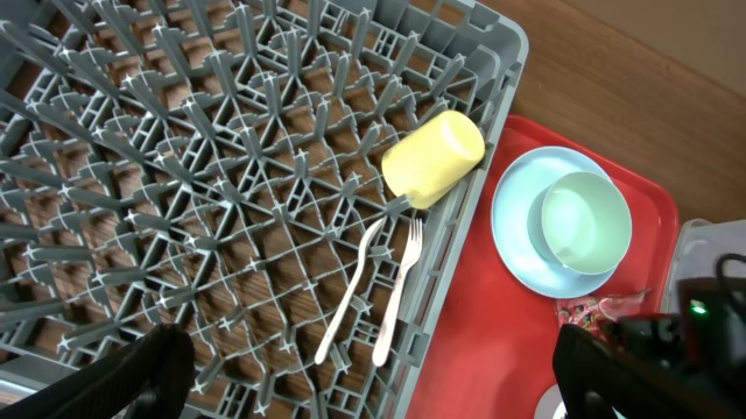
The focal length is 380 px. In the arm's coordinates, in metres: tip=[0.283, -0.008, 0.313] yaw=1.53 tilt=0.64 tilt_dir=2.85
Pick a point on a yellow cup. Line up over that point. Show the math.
Yellow cup: pixel (434, 157)
Spot straight below the gripper: (317, 287)
Offset right in the picture ≈ 0.100 m
Offset up in the picture ≈ 0.123 m
Picture right, in the arm's axes = (cos(yaw), sin(yaw)) = (cos(1.53), sin(1.53)) = (0.041, 0.999)
Picture up, in the arm's axes = (-sin(yaw), cos(yaw)) = (-0.999, 0.041)
Move = offset right × picture right + offset up × picture up = 0.100 × (0.041, 0.999) + 0.123 × (-0.999, 0.041) = (-0.119, 0.105) m
Target = tip + move = (0.283, -0.008) + (-0.119, 0.105) = (0.164, 0.097) m
Distance to move = √((-0.119)² + 0.105²) = 0.159 m
Lined up to begin with (within 0.02 m)? 0.159 ≥ 0.02, so no
